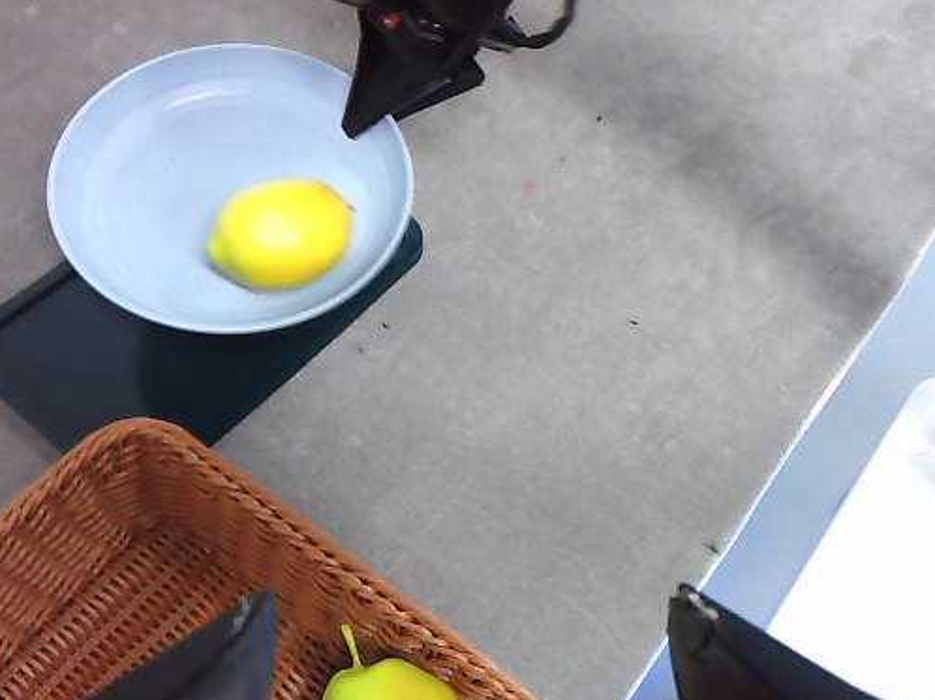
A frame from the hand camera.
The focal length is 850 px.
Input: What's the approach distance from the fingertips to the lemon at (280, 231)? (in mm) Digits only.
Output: 416
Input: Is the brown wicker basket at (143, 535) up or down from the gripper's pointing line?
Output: down
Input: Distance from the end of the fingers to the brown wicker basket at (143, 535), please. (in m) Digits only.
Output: 0.387
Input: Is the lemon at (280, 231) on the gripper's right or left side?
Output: left
